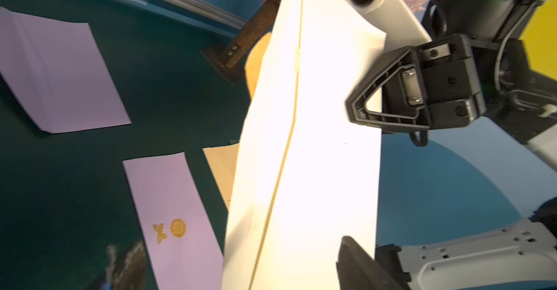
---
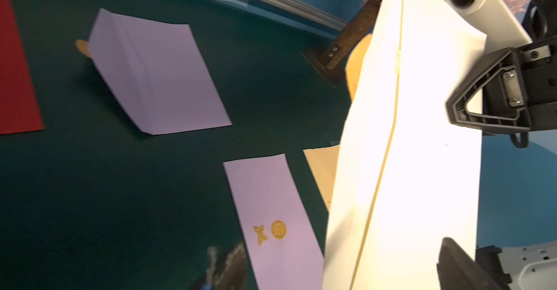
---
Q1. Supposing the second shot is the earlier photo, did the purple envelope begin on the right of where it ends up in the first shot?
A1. yes

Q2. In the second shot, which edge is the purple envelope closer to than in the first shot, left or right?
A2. right

